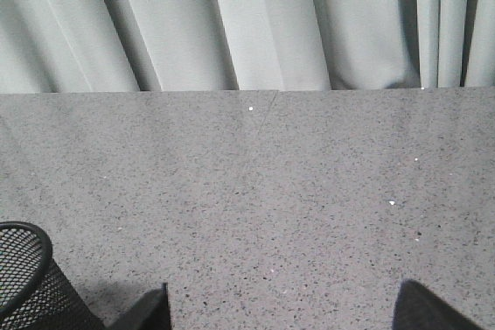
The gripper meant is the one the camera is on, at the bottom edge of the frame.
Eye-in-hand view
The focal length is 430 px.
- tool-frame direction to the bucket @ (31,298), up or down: down
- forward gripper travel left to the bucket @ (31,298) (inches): 4.6
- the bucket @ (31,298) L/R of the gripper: left
